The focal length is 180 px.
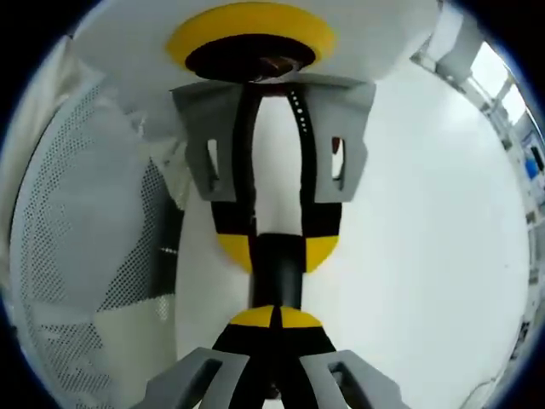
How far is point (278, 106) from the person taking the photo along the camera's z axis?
207mm

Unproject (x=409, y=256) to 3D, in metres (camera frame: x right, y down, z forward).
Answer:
(0.146, 0.043, 0.152)

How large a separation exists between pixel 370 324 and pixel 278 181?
172 mm

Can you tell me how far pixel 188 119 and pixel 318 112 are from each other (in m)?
0.06

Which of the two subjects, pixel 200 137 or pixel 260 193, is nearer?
pixel 200 137

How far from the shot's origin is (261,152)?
0.608 ft

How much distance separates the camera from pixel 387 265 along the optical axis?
0.15 metres

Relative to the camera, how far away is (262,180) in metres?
0.18

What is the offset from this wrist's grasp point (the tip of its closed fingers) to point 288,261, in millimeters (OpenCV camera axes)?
(0, -22, 7)

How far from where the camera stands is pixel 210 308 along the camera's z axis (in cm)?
14.2

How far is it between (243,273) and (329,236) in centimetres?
8.2

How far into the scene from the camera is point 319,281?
15.0 cm

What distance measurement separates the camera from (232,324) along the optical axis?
77 millimetres

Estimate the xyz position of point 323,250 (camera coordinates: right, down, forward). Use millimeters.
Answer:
(33, 22, 116)

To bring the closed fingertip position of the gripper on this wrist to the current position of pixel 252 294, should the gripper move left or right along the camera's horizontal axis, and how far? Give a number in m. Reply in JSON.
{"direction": "left", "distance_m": 0.030}

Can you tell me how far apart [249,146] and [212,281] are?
119mm

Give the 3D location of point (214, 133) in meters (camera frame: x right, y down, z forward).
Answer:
(-0.028, -0.040, 0.076)

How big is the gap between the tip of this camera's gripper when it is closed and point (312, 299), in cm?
3.5

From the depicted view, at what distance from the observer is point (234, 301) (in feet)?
0.47

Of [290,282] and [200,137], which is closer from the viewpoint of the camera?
[200,137]

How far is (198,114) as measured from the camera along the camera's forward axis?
0.07m

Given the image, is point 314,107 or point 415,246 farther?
point 415,246

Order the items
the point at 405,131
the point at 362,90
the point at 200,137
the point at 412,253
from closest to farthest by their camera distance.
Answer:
the point at 362,90, the point at 200,137, the point at 412,253, the point at 405,131

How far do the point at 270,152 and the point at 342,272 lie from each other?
14.2 cm

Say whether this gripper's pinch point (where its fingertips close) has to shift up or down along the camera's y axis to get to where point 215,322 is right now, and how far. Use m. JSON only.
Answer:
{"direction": "down", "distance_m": 0.041}

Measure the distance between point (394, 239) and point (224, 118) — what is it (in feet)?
0.61

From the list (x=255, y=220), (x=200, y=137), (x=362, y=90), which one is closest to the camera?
(x=362, y=90)
